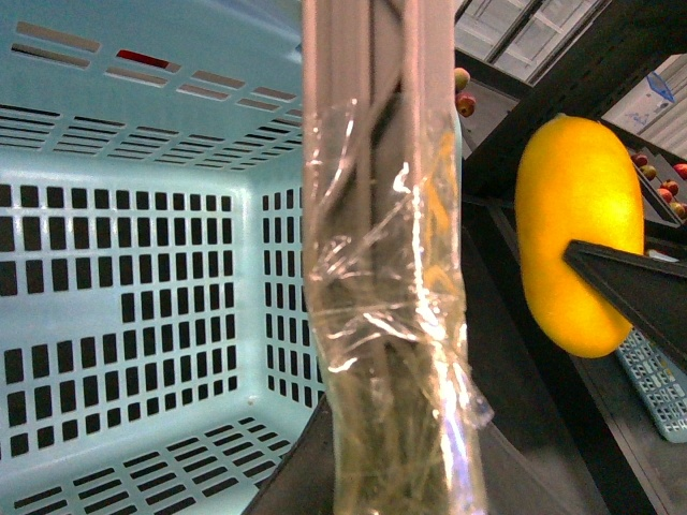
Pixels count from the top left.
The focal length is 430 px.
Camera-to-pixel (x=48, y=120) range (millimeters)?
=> 210 millimetres.
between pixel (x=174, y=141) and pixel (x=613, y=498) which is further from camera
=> Pixel (x=613, y=498).
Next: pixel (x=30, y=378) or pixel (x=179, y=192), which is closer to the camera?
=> Pixel (x=30, y=378).
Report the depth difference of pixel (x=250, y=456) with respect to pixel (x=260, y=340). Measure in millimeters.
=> -74 millimetres.
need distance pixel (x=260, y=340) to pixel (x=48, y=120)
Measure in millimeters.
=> 225 millimetres.
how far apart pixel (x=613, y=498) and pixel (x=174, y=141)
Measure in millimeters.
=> 878 millimetres.
